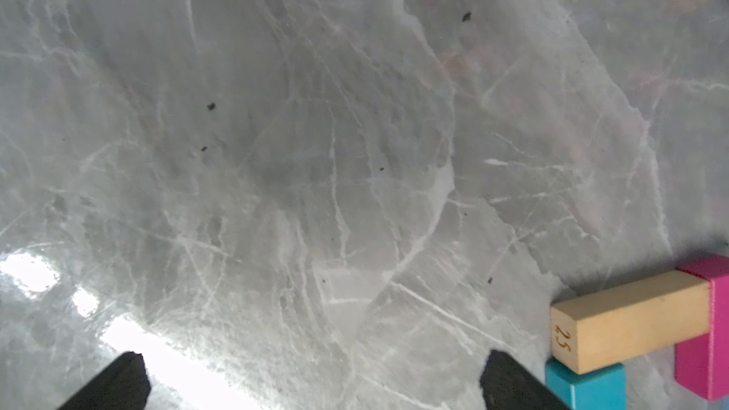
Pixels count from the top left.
Operator: For the longest reach from an image edge to the tan block seen at (616, 324), should the arm enter from the left or right edge?
Robot: left
Operator: To spot the magenta block seen at (714, 359) near the beginning of an edge-to-edge sweep of the photo, should the sweep begin at the left or right edge?
Robot: right
Operator: A crop window starts centred on the image; to move it farther from the magenta block seen at (714, 359), should it slide left or right?
Robot: left
